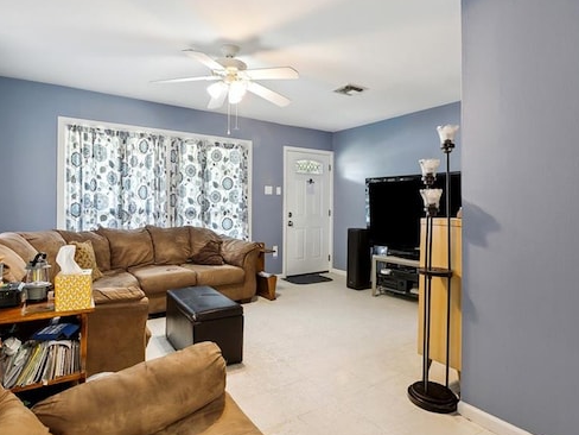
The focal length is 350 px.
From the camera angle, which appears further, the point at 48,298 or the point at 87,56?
the point at 87,56

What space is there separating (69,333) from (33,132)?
10.1 ft

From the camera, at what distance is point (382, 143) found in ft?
17.7

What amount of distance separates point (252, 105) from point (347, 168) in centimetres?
218

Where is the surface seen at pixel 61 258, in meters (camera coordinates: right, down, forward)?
(-1.19, 0.21, 1.77)

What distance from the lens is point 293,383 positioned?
2.43 metres

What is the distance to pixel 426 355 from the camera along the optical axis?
90.1 inches

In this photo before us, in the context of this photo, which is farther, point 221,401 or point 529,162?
point 529,162

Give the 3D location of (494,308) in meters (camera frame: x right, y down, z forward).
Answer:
(1.12, 0.50, 1.95)

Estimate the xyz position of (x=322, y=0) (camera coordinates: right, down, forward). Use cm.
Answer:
(21, -142, 225)

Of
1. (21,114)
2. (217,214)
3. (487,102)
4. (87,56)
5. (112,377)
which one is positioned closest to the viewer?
(112,377)

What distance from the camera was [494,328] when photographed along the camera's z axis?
1.96 m

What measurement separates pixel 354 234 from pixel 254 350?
2665 mm

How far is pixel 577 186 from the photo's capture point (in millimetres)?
1651

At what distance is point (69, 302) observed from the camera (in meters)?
1.72

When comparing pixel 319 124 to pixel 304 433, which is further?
pixel 319 124

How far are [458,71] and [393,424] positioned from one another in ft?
10.4

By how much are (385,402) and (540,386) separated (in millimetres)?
845

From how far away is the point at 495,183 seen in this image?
1.94 meters

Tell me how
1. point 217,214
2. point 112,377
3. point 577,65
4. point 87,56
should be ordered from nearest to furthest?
point 112,377 → point 577,65 → point 87,56 → point 217,214

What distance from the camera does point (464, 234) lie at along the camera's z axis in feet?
6.87

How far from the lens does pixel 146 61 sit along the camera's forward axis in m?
3.21

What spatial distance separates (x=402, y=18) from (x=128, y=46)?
2232 mm
